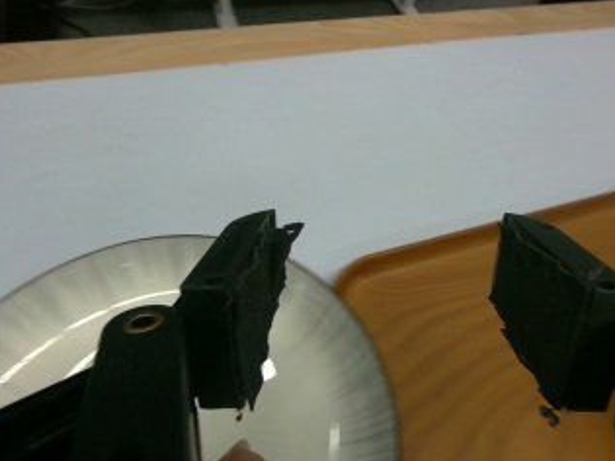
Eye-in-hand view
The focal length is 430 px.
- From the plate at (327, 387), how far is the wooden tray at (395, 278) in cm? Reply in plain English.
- Estimated: 7.6 centimetres.
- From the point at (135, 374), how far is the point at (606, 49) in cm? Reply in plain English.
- Estimated: 54.9 centimetres.
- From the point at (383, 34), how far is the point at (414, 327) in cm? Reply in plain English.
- Estimated: 34.3 centimetres.
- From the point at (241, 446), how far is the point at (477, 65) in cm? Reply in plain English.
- Estimated: 37.5 centimetres.
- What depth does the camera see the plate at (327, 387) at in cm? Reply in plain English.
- The camera is 18.7 centimetres from the plate at (327, 387).
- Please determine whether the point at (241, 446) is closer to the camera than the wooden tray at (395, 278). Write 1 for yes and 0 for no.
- 1
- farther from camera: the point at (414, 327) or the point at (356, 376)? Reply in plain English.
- Farther: the point at (414, 327)
